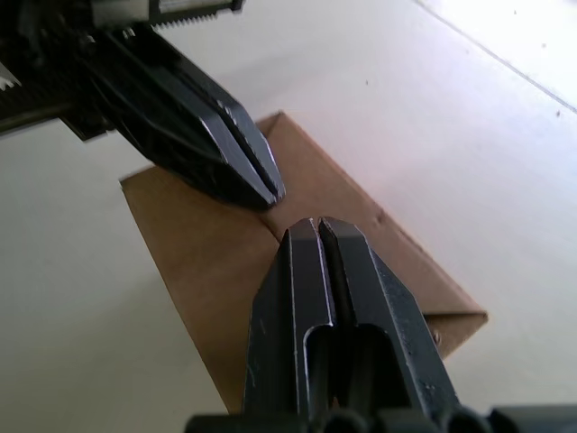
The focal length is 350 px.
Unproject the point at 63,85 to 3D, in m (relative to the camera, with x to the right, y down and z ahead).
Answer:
(-0.072, -0.041, 0.110)

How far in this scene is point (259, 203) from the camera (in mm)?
104

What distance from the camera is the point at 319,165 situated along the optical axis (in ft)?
0.400

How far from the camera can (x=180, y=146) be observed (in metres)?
0.097

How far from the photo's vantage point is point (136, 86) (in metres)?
0.100

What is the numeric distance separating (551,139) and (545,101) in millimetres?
32

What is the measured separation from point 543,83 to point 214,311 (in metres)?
0.240

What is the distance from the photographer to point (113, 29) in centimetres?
10.4

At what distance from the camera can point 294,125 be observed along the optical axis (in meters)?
0.128

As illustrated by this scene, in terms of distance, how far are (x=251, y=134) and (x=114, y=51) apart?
0.151 ft

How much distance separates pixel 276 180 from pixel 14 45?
0.086 meters

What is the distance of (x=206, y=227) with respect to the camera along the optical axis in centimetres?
11.0

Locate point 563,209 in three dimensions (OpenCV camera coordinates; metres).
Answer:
(0.127, -0.003, 0.166)

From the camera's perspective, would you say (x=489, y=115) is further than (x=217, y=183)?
Yes

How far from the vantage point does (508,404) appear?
127 millimetres

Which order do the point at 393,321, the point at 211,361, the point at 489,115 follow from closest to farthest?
1. the point at 393,321
2. the point at 211,361
3. the point at 489,115

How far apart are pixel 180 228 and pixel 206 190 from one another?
0.051 ft

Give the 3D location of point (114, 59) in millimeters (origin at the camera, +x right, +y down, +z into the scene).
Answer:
(-51, -45, 101)

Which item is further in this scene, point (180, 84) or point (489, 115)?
point (489, 115)

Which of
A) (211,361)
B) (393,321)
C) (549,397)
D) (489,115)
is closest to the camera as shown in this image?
(393,321)

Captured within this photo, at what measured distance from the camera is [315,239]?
0.086 metres

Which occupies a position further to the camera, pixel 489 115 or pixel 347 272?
pixel 489 115
